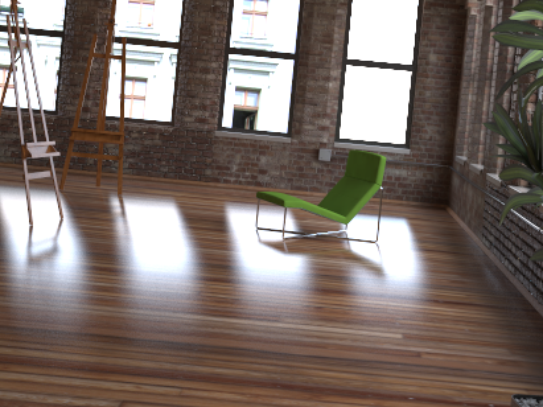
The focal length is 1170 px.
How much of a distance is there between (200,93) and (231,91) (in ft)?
1.36

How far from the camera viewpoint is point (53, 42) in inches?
583

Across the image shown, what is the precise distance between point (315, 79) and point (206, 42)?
4.67 feet

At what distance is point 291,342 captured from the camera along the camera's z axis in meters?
6.21

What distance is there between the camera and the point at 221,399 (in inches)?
198

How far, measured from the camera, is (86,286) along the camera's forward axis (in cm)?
731

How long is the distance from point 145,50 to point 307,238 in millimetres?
5189

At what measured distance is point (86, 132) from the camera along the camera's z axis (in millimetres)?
12683

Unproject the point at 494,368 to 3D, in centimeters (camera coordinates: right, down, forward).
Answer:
(114, 84, 602)

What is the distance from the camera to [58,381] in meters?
5.10

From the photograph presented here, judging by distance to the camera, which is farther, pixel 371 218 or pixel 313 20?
pixel 313 20

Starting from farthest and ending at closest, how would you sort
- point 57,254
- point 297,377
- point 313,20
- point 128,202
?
point 313,20, point 128,202, point 57,254, point 297,377

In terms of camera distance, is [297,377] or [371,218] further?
[371,218]

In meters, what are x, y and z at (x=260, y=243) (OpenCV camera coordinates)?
(-0.08, 0.33, 9.86)

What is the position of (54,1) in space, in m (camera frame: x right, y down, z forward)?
(-2.73, -2.54, 14.78)

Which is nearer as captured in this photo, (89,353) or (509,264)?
(89,353)

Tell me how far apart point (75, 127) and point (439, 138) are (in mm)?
4552

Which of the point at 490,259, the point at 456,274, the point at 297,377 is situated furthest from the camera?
the point at 490,259

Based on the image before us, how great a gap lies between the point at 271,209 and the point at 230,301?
17.8 feet

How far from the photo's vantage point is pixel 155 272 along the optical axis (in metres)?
7.99

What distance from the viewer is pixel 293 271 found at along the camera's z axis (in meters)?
8.55

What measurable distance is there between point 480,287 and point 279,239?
2205 mm

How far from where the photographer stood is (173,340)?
6.05 metres
